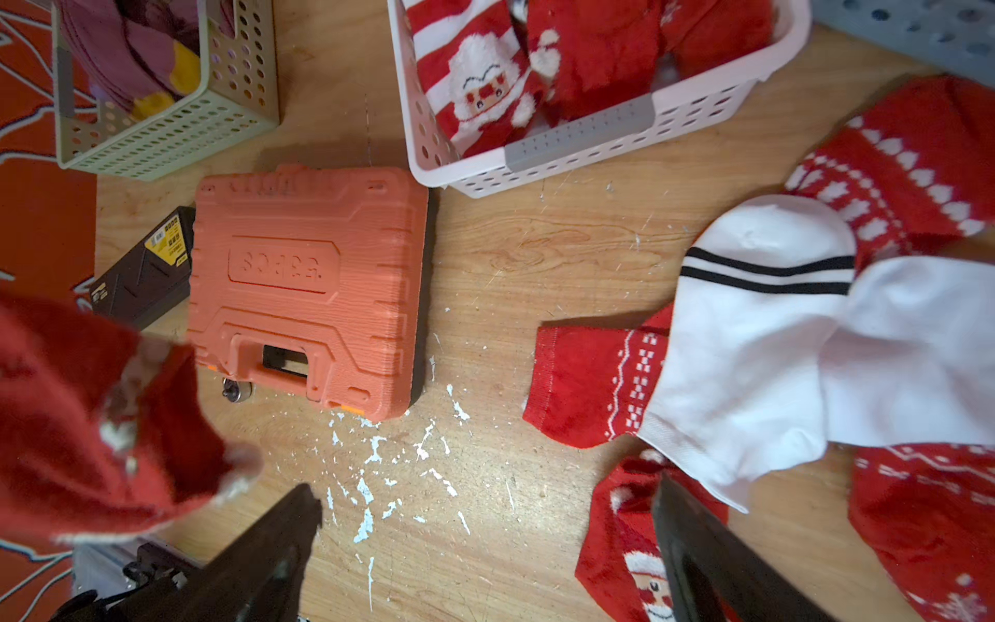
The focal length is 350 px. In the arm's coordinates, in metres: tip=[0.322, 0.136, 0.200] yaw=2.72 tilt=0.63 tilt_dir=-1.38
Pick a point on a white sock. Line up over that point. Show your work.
White sock: at (754, 350)
Spot straight below the gripper: (579, 389)
Gap right in the image ≈ 0.100 m
Gap up in the image ≈ 0.032 m
Image right, in the arm's axes = (cos(yaw), sin(yaw)) = (cos(2.72), sin(2.72)) = (-0.912, 0.409)
Image up, in the arm's axes = (-sin(yaw), cos(yaw)) = (-0.409, -0.912)
Move = gap right × image right + gap up × image up = 0.100 × (-0.912, 0.409) + 0.032 × (-0.409, -0.912) = (-0.104, 0.012) m
Goal = tip + move = (0.322, 0.136) + (-0.104, 0.012) = (0.218, 0.148) m
Length of the move = √((-0.104)² + 0.012²) = 0.105 m
Lined up already (within 0.02 m)? 0.105 ≥ 0.02, so no
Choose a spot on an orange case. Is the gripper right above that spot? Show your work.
Orange case: at (306, 279)
Spot straight below the gripper: (579, 389)
Gap right in the image ≈ -0.225 m
Gap up in the image ≈ 0.078 m
Image right, in the arm's axes = (cos(yaw), sin(yaw)) = (cos(2.72), sin(2.72)) = (-0.912, 0.409)
Image up, in the arm's axes = (-sin(yaw), cos(yaw)) = (-0.409, -0.912)
Move = gap right × image right + gap up × image up = -0.225 × (-0.912, 0.409) + 0.078 × (-0.409, -0.912) = (0.173, -0.163) m
Goal = tip + move = (0.322, 0.136) + (0.173, -0.163) = (0.495, -0.027) m
Length of the move = √(0.173² + (-0.163)²) = 0.238 m
Lined up (within 0.02 m)? 0.238 ≥ 0.02, so no
